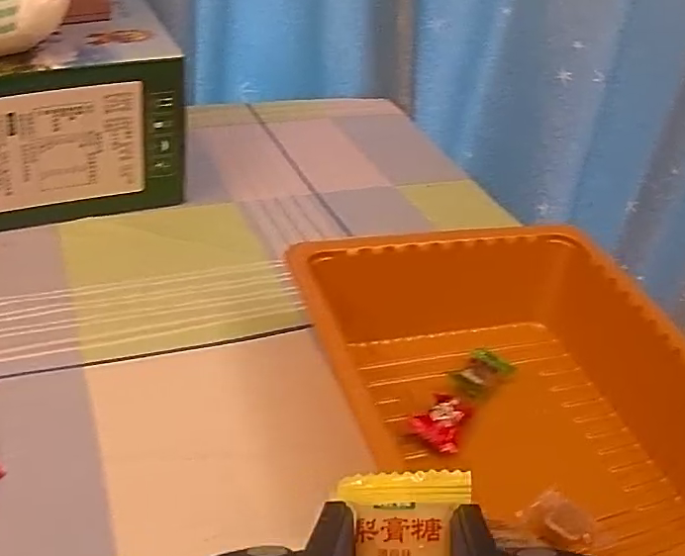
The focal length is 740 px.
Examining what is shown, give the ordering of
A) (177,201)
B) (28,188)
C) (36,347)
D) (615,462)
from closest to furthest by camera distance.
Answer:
(615,462) < (36,347) < (28,188) < (177,201)

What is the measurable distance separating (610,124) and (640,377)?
63.1 cm

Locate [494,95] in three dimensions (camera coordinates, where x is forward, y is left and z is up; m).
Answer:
(0.973, -0.202, 0.251)

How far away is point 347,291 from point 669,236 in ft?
2.737

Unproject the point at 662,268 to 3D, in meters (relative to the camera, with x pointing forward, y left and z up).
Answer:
(1.149, -0.529, 0.022)

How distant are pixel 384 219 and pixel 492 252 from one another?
0.153 metres

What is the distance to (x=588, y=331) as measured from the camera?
0.483 meters

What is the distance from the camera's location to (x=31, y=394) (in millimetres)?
417

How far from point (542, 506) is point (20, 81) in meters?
0.461

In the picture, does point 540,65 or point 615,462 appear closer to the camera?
point 615,462

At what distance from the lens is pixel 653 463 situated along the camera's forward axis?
412 millimetres

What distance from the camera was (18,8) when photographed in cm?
49.8

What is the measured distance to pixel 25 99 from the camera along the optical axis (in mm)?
513

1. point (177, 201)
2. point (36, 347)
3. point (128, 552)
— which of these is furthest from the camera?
point (177, 201)

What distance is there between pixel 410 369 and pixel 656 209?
77.7cm

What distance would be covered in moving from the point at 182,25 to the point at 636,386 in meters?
0.627

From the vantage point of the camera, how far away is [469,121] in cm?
99.9

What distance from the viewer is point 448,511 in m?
0.147

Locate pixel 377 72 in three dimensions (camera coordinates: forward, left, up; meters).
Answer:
(0.877, -0.040, 0.250)

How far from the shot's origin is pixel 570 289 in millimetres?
501

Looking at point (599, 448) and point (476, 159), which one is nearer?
point (599, 448)

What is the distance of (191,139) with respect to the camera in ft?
2.387
